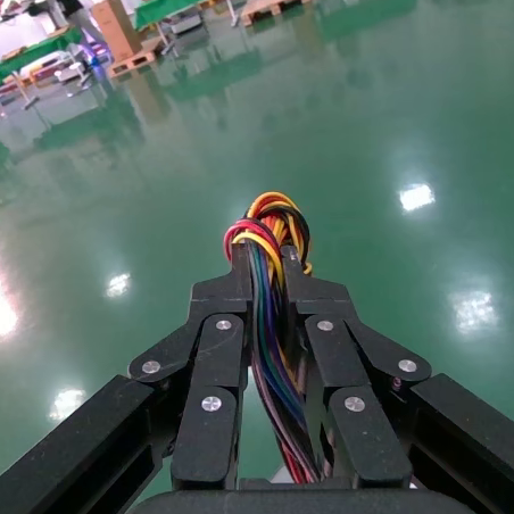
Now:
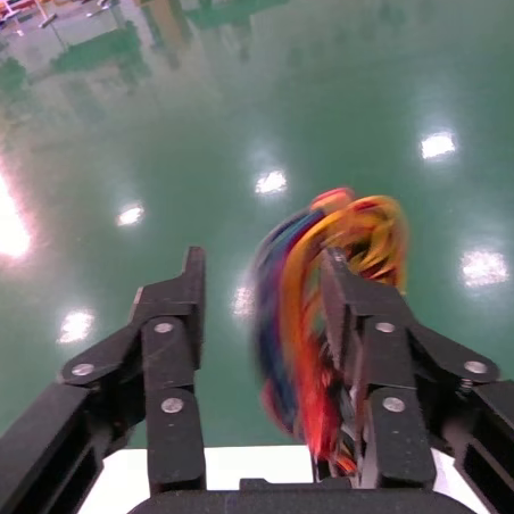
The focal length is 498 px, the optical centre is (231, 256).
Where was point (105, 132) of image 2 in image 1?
[89, 207]
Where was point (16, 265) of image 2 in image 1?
[3, 349]
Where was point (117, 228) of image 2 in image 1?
[106, 302]
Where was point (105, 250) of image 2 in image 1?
[93, 327]
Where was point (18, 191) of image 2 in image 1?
[4, 271]
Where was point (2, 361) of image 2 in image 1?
out of view
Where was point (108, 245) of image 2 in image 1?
[96, 320]
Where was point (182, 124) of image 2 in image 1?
[165, 195]
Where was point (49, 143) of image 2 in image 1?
[34, 221]
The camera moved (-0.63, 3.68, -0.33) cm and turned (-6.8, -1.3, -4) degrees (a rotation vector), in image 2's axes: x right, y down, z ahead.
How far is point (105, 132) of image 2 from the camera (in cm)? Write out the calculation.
Match in image 1: (89, 207)
Lens distortion: small
Corrected for the turn = (89, 207) rotated by (6.8, 1.3, 4) degrees = (104, 137)
Disparity in y = 137 - 132 = 5 px, too small to triangulate
Depth: about 337.4 cm
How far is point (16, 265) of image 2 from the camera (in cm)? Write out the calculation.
Match in image 1: (3, 349)
Lens distortion: small
Corrected for the turn = (3, 349) rotated by (6.8, 1.3, 4) degrees = (16, 273)
Disparity in y = 273 - 265 = 8 px, too small to triangulate
Depth: about 244.3 cm
